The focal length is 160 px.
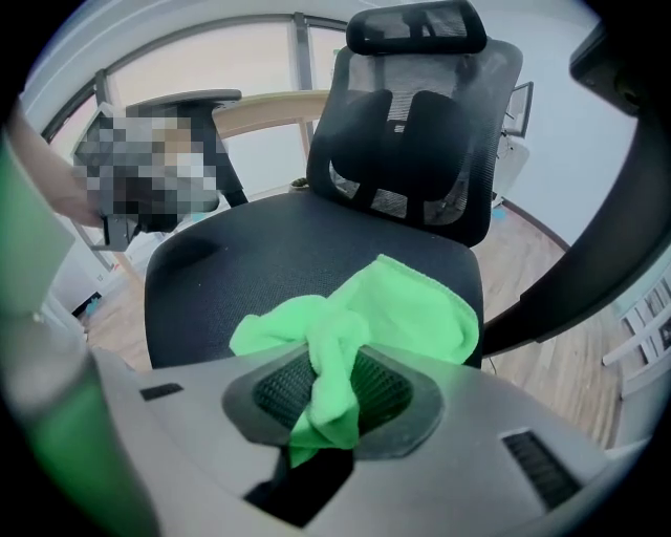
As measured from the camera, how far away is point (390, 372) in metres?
0.070

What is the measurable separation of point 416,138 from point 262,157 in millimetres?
1518

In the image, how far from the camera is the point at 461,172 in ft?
0.695

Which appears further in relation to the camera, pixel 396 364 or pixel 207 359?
pixel 207 359

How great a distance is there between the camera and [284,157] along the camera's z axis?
1346 mm

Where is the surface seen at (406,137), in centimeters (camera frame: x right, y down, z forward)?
(14.0, -24.7, 24.6)

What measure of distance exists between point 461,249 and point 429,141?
0.680 ft

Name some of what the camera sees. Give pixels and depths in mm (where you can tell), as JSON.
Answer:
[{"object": "cloth", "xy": [388, 309]}, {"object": "mesh backrest", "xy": [419, 137]}, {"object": "seat", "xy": [262, 252], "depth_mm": 212}]

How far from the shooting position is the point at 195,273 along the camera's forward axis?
177 millimetres

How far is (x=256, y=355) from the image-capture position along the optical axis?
3.02 inches

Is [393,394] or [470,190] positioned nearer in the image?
[393,394]

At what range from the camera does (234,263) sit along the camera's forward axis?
0.193 metres

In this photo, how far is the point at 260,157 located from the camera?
4.070 ft

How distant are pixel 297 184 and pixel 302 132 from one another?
1.825 feet

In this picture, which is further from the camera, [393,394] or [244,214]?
[244,214]

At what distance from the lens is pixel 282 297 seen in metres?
0.160

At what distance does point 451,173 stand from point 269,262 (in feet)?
1.101

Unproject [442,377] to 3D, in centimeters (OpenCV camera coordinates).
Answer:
(4.9, 5.1, 5.4)
